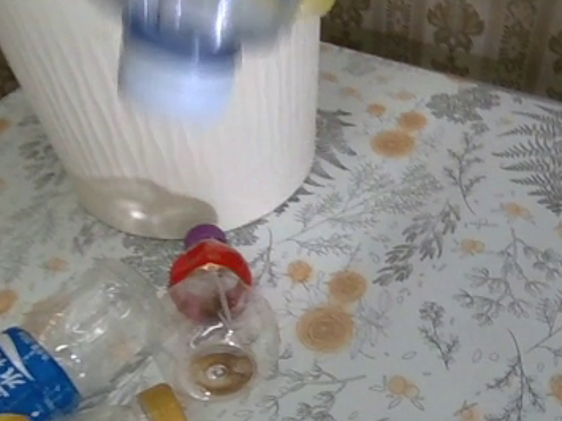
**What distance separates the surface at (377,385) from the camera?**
Approx. 39.5 cm

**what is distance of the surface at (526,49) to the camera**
Approx. 66.2 cm

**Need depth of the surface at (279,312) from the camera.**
Approx. 44.5 cm

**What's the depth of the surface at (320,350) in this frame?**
Approx. 41.8 cm

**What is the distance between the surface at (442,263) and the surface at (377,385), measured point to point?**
Approx. 11.7 cm

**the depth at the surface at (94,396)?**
Approx. 40.7 cm

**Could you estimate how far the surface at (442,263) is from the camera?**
Approx. 46.4 cm

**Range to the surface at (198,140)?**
Approx. 43.1 cm

